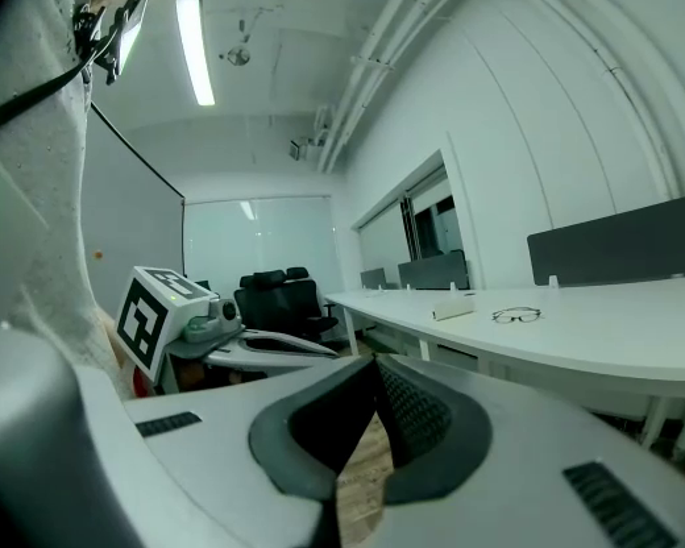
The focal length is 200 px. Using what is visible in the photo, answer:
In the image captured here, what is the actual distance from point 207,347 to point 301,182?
3546 millimetres

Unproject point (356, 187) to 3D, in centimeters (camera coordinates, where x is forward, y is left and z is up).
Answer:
(294.6, -19.4, 135.2)

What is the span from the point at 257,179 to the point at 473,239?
3.319 meters

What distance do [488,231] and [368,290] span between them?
1725 millimetres

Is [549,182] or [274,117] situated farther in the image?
[274,117]

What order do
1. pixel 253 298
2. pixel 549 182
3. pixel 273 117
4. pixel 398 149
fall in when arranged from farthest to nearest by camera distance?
pixel 273 117 → pixel 253 298 → pixel 398 149 → pixel 549 182

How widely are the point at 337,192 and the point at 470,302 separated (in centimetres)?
315.3

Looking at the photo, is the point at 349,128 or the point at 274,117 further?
the point at 274,117

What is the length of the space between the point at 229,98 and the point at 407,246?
11.907 ft

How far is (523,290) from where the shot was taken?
733 mm

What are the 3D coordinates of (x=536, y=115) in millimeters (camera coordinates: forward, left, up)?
(520, -945, 786)

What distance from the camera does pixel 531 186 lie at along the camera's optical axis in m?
0.678

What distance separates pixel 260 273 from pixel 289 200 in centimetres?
162.0

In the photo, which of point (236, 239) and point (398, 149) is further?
point (236, 239)

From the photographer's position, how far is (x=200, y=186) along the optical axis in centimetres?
286.7

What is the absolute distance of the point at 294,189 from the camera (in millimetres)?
3204

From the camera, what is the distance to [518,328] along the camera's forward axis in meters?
0.404

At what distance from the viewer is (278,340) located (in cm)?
20.2

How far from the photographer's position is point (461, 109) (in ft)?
3.100

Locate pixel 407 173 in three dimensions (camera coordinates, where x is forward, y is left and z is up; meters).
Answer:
(1.637, -0.589, 0.937)

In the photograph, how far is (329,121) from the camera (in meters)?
2.486

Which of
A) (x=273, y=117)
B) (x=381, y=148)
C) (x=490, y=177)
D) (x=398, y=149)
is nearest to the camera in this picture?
(x=490, y=177)

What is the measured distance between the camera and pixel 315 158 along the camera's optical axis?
322.1 cm
